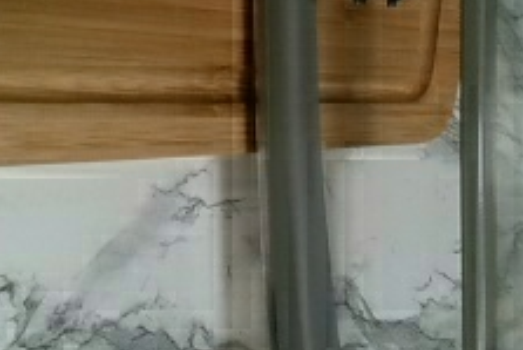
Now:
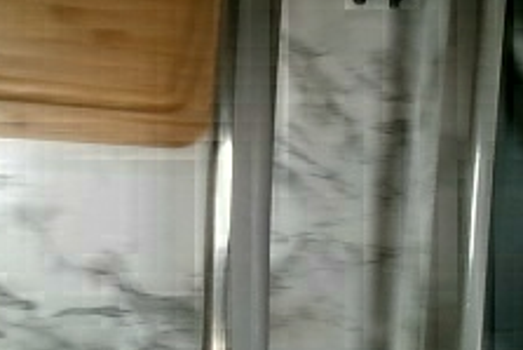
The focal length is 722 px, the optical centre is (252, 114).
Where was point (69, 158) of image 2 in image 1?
hidden
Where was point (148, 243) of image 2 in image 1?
[378, 259]
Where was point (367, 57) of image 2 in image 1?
out of view
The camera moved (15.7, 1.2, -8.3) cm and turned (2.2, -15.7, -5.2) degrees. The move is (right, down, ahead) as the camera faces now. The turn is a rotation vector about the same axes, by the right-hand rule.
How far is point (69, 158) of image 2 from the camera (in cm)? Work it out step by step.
Same point in image 1: hidden, so can't triangulate
Depth ≈ 31.1 cm
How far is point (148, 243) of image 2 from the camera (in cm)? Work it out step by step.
Same point in image 1: (378, 259)
Lens distortion: small
With the camera's turn undone = (378, 259) rotated by (-2.2, 15.7, 5.2) degrees = (583, 324)
Shift in x = 583 - 148 = 435 px
Pixels from centre = 583 - 252 = 331 px
Depth = (focal length × move right - pixels from centre × move ahead) / shift = (722 × 15.7 - 331 × (-8.3)) / 435 = (11335.4 - (-2747.3)) / 435 = 14082.7 / 435 = 32.4 cm
